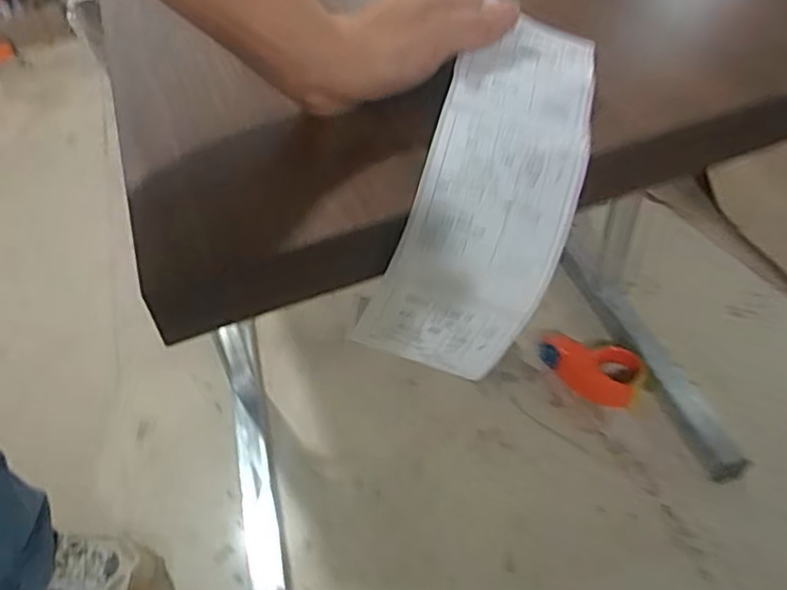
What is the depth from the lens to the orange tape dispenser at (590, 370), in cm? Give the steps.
Opposite edges: (537, 353), (643, 375)
True size parallel to the image plane ≈ 19.8 cm
Apparent size = √((643 - 537)² + (375 - 353)²) = 108 px
Focal length ≈ 630 px
Distance = focal length × true size / apparent size = 630 × 19.8 / 108 = 115.5 cm
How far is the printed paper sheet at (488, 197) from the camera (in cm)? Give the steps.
Opposite edges: (556, 30), (429, 367)
True size parallel to the image plane ≈ 20.4 cm
Apparent size = √((556 - 429)² + (367 - 30)²) = 360 px
Distance = focal length × true size / apparent size = 630 × 20.4 / 360 = 35.7 cm
